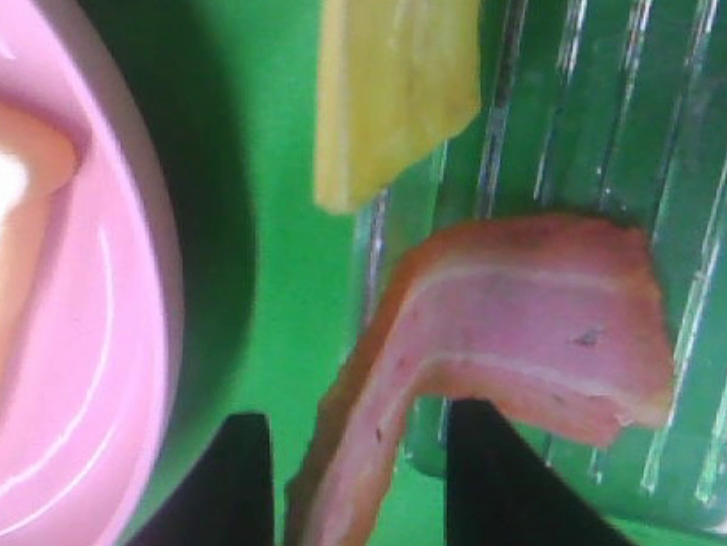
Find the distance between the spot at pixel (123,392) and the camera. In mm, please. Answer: 199 mm
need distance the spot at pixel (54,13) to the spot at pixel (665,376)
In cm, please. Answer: 13.5 cm
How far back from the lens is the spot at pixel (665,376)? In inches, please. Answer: 7.2 in
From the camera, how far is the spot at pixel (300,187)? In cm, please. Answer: 18.8 cm
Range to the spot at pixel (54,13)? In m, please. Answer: 0.151 m
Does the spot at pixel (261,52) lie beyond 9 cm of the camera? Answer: yes
